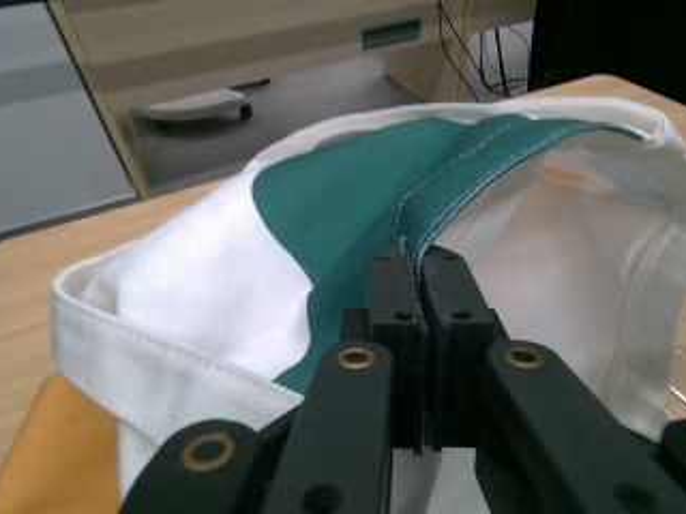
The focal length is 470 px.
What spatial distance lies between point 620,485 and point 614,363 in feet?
0.578

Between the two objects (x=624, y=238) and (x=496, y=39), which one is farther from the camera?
(x=496, y=39)

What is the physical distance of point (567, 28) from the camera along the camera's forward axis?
1319 mm

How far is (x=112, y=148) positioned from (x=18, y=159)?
23.0 centimetres

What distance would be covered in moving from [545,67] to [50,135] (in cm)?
146.0

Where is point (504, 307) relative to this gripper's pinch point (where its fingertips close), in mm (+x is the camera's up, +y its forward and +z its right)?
(-15, 79, 52)

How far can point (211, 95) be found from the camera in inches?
72.76

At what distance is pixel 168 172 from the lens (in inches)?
64.98

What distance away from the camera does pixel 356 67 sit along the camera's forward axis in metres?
2.235

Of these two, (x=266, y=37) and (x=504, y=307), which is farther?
(x=266, y=37)

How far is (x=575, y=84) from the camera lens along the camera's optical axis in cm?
63.0

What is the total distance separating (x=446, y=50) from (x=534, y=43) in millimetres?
311

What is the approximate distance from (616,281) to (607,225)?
0.025 metres

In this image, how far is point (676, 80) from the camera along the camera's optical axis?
1.316 metres

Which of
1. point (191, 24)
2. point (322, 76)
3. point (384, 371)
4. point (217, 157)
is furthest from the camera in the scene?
point (322, 76)

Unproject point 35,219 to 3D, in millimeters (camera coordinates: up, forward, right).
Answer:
(110, 1389, -899)

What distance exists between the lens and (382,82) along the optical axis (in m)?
2.095

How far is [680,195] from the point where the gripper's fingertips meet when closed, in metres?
0.123

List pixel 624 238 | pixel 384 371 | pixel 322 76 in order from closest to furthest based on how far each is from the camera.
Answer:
pixel 384 371 → pixel 624 238 → pixel 322 76

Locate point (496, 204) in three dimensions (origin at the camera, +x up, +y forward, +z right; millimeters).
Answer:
(19, 162, 54)

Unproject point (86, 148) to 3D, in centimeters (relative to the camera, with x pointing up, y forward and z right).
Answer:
(30.4, 132.6, -71.7)

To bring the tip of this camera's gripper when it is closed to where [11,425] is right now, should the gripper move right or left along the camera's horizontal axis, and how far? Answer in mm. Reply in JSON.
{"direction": "left", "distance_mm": 233}

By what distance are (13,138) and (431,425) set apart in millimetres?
1485

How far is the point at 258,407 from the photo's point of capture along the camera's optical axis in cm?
9.2

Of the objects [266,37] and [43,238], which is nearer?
[43,238]

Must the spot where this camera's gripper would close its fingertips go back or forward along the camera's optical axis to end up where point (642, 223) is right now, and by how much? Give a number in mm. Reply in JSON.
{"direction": "forward", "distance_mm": 63}

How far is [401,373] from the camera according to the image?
8.0 cm
